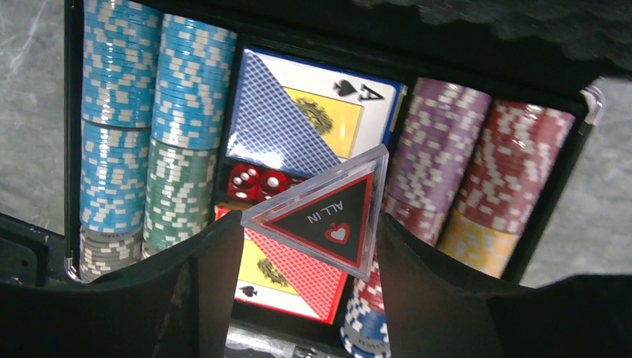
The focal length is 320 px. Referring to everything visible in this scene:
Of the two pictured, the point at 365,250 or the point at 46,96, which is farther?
the point at 46,96

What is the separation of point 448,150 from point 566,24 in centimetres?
7.6

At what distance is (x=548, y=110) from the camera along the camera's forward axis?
0.159m

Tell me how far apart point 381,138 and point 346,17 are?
6.5 centimetres

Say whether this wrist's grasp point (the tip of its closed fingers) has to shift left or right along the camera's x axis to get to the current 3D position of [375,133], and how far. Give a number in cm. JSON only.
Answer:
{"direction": "right", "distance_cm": 3.6}

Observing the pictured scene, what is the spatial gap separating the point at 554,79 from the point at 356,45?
101 millimetres

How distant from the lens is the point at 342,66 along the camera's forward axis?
0.182 metres

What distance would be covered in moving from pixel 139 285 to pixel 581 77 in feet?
0.669

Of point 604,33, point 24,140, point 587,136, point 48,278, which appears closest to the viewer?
point 604,33

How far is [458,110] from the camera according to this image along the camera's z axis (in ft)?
0.530

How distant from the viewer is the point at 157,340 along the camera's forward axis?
0.234 feet

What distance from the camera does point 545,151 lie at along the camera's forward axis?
0.164 m

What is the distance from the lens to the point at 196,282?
0.302 feet

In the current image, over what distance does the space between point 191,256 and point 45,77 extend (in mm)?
230

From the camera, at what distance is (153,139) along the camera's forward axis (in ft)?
0.605

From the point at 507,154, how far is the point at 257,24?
0.486 ft

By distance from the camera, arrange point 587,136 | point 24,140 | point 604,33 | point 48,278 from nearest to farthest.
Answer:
point 604,33, point 587,136, point 24,140, point 48,278

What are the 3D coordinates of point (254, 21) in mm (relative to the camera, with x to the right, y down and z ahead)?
(-36, -83, 170)

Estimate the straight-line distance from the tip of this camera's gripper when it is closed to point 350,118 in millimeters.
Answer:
65

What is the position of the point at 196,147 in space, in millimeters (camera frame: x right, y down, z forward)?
(-72, -17, 185)

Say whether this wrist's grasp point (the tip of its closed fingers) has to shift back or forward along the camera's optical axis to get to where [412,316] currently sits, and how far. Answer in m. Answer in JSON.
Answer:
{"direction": "back", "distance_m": 0.063}

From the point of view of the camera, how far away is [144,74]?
7.20 inches

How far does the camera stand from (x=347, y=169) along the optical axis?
0.438ft

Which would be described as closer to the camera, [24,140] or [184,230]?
[184,230]

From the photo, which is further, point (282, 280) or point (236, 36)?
point (282, 280)

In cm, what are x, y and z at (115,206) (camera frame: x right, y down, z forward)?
(-12.8, 1.8, 19.8)

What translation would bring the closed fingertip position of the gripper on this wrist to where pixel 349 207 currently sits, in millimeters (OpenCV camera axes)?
(18, -6, -10)
